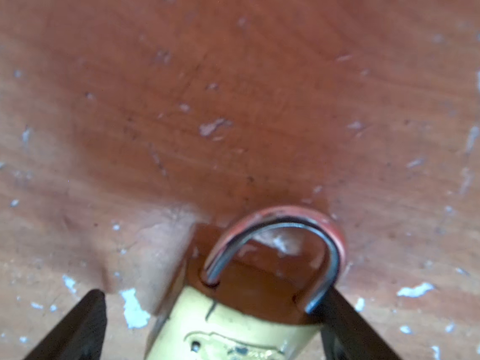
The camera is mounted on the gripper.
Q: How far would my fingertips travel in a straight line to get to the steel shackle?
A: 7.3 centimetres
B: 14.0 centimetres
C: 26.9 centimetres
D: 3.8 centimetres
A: D
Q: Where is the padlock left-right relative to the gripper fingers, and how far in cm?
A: Right by 0.9 centimetres.
